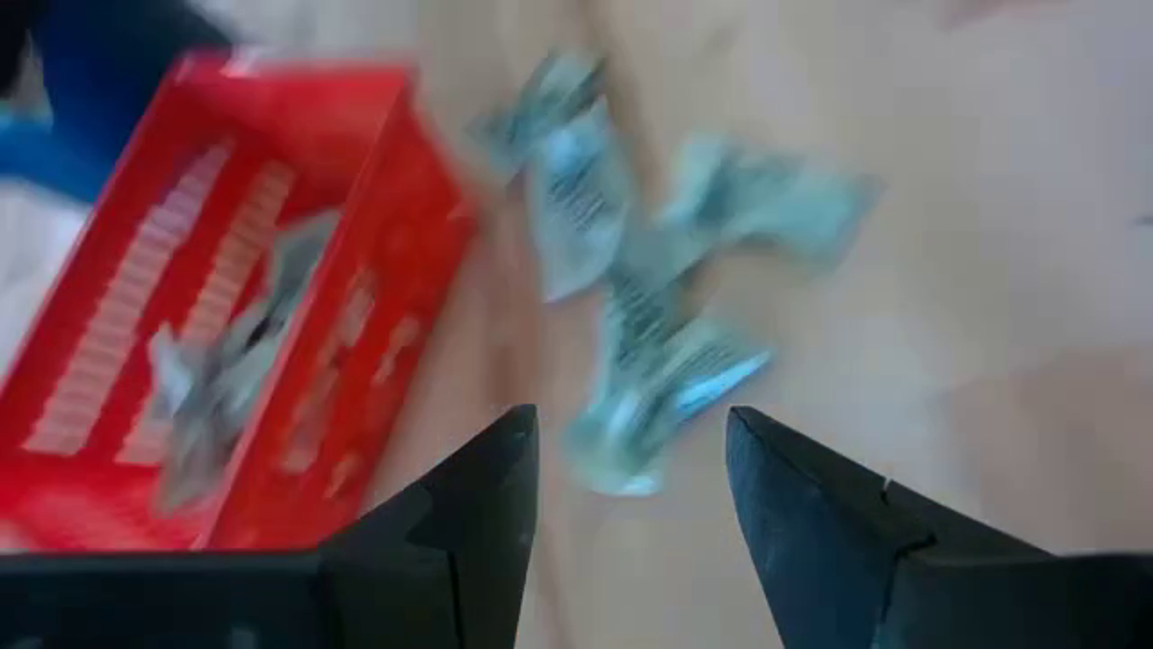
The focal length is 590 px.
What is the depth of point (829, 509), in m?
0.07
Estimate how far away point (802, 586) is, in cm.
7.7
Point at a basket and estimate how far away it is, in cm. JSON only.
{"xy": [390, 215], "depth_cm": 15.5}
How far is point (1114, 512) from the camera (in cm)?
11.4
